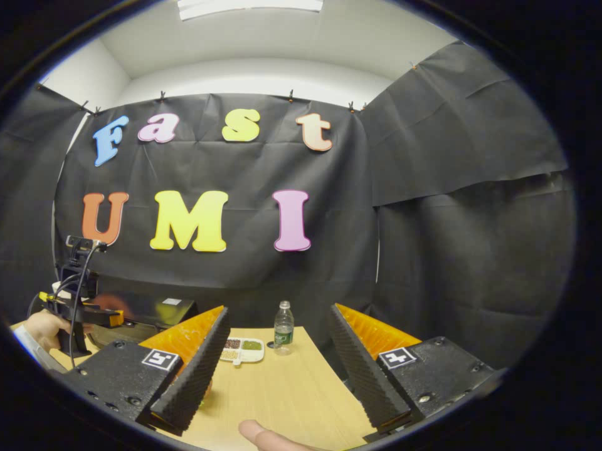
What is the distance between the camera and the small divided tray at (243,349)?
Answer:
around 53.7 cm
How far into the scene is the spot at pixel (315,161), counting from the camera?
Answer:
around 97.1 cm
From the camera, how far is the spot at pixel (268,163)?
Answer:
around 90.7 cm
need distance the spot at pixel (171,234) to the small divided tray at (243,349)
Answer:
around 62.0 cm
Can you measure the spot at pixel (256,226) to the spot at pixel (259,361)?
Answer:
around 61.5 cm
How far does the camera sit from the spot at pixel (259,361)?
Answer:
around 48.3 cm
